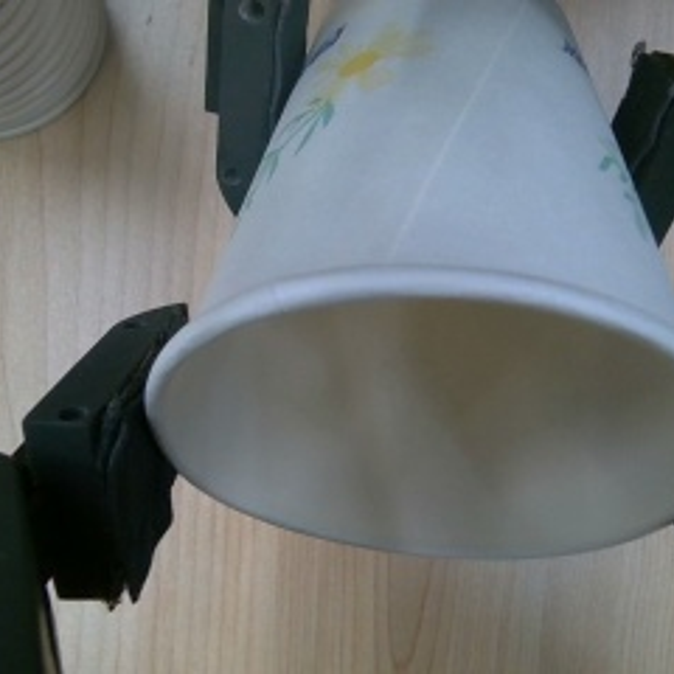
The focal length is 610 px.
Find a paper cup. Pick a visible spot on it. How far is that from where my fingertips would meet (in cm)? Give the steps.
Where the fingertips would meet: pixel (391, 377), depth ≈ 11.4 cm
Paper cup: pixel (400, 271), depth ≈ 5.1 cm
Ahead = object depth - fingertip depth = 5.1 - 11.4 = -6.3 cm
Right of the fingertips ≈ -0.5 cm
Down from the fingertips ≈ -1.3 cm
Distance = √(ahead² + right² + down²) = √((-6.3)² + (-0.5)² + (-1.3)²) = 6.5 cm
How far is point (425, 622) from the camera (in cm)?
19.6
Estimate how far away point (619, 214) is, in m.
0.063
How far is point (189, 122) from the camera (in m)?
0.188
